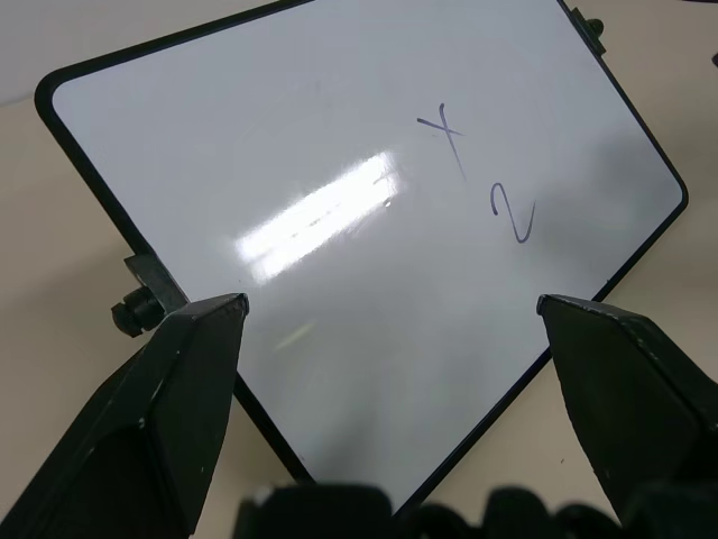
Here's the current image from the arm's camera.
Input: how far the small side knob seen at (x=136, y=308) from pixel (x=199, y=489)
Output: 8.8 cm
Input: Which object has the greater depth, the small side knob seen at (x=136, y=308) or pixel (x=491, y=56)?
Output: pixel (x=491, y=56)
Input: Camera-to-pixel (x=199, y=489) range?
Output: 7.3 cm
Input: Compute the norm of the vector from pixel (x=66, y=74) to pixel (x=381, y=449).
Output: 17.9 cm
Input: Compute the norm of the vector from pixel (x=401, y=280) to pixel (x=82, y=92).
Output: 13.8 cm
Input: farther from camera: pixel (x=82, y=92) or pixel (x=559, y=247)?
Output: pixel (x=559, y=247)
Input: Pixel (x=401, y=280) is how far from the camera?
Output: 19.1 cm
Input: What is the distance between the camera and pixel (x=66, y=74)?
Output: 15.3 cm
